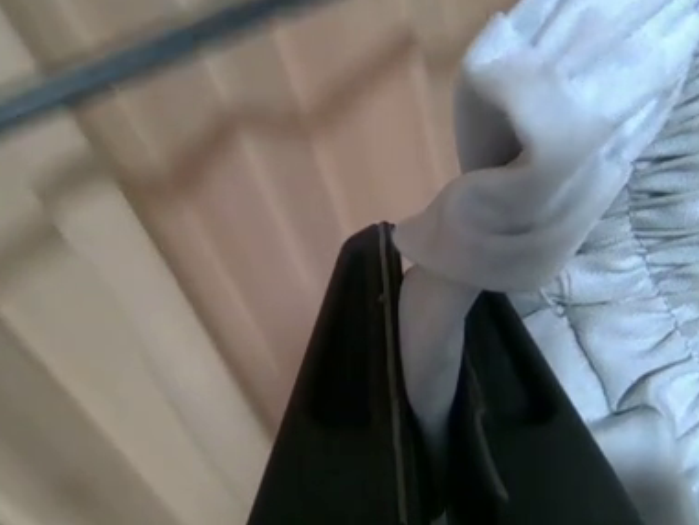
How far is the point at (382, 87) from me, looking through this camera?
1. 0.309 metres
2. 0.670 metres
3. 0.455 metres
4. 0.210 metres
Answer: 2
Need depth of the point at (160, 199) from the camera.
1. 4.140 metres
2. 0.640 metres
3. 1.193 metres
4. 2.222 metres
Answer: 2
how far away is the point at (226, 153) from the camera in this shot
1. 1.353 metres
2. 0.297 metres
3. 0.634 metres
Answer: 3
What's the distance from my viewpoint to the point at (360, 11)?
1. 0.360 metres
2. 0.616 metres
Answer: 2
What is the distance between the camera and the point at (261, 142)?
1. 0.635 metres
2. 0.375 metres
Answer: 1
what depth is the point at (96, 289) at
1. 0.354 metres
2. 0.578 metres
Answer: 2
